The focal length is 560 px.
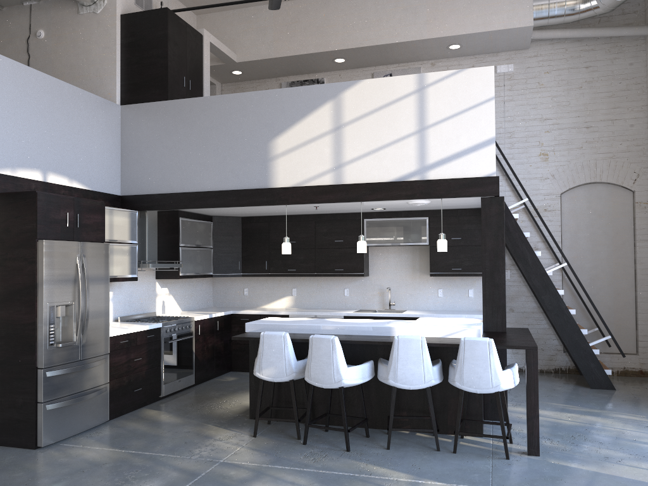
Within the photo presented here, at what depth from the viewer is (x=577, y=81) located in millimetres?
7846

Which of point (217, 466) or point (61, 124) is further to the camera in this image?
point (61, 124)

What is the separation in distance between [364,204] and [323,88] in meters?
1.58

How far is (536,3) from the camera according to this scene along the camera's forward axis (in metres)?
7.40

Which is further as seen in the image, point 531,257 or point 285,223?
point 285,223

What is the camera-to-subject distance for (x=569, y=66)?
7.88 m

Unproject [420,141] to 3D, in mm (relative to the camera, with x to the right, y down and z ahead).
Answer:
(989, -1130, 5752)

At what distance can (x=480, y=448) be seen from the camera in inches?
184

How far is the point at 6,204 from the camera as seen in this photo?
486 cm

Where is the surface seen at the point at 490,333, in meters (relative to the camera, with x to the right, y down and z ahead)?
(1.58, 0.78, 5.32)

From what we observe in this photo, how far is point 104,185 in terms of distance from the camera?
6.52m

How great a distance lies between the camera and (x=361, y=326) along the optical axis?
530cm

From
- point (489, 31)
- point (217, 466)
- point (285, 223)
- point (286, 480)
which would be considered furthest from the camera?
point (285, 223)

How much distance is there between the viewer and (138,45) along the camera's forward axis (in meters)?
6.82

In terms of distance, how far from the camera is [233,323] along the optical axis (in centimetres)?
814

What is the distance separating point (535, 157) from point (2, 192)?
6637 millimetres

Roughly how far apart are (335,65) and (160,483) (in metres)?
6.62

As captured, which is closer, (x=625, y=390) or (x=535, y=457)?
(x=535, y=457)

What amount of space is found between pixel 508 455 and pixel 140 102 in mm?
5552

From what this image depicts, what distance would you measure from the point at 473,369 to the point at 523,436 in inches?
41.1

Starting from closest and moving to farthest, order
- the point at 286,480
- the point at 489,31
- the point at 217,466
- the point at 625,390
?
the point at 286,480 < the point at 217,466 < the point at 625,390 < the point at 489,31

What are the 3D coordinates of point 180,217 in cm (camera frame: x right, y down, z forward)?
(-191, -45, 744)

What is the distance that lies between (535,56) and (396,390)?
18.0 feet
